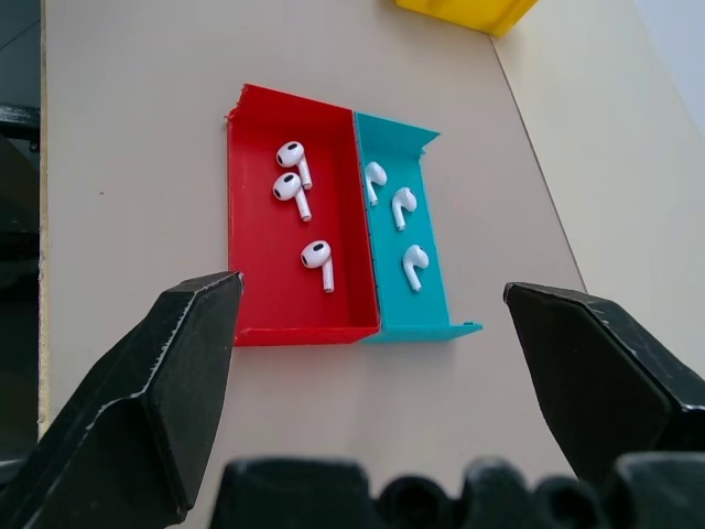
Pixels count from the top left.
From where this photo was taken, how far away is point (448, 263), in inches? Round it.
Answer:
12
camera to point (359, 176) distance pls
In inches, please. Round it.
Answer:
11
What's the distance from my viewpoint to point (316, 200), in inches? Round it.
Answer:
11
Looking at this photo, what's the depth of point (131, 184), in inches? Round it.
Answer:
9
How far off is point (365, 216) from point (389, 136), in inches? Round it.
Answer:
3
